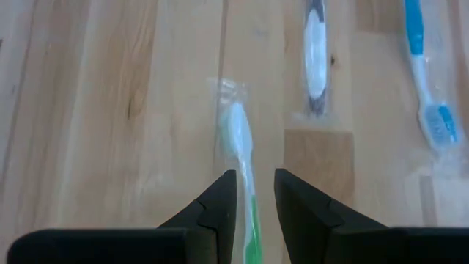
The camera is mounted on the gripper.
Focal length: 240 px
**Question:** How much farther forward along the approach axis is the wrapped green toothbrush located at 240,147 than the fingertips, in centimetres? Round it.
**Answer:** 4 cm

